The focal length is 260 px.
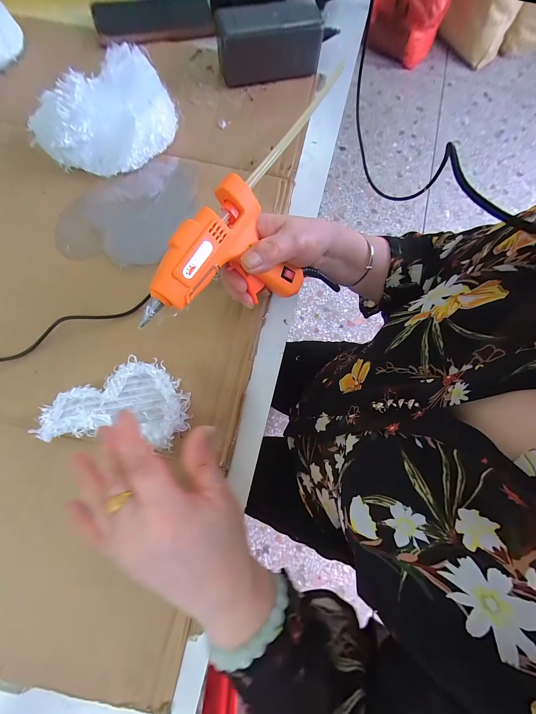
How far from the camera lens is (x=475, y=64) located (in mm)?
1534

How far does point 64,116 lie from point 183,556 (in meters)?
0.421

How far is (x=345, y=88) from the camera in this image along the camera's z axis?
44.9 centimetres

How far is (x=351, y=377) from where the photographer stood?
0.976ft

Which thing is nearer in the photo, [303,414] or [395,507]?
[395,507]

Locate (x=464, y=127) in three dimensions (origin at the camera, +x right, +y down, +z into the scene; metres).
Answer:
(1.046, -1.226, 1.383)

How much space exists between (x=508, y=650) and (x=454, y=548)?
1.55 inches

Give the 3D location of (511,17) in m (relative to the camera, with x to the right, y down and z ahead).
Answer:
(1.350, -1.886, 1.439)

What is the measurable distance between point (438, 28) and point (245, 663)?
95.95 inches

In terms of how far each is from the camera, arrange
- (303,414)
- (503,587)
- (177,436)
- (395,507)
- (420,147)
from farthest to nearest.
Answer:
(420,147) → (303,414) → (177,436) → (395,507) → (503,587)

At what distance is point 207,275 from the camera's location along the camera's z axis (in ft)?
0.641

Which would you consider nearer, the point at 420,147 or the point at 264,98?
the point at 264,98

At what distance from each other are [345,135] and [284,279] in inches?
67.01

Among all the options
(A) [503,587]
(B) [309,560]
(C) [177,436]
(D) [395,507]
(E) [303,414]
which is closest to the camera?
(A) [503,587]

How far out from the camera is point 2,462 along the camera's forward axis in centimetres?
24.9

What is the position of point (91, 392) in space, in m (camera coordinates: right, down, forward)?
(-0.173, 0.035, 0.255)

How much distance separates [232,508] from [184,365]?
141mm

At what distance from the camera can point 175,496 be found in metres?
0.167

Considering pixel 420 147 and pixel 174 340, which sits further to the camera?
pixel 420 147

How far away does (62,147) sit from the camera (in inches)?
11.27

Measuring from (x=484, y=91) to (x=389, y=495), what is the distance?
2285mm

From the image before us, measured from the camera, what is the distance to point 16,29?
359mm

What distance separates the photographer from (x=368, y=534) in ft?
0.576
